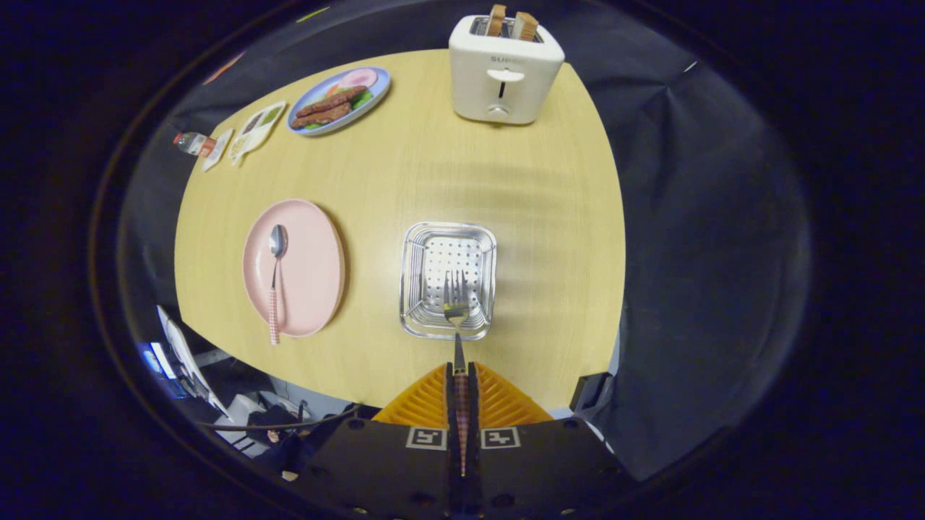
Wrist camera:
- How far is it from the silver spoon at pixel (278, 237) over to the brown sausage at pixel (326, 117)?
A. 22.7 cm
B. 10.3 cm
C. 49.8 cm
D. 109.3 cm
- A
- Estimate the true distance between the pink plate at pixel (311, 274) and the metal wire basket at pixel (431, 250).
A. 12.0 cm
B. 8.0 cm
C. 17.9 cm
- C
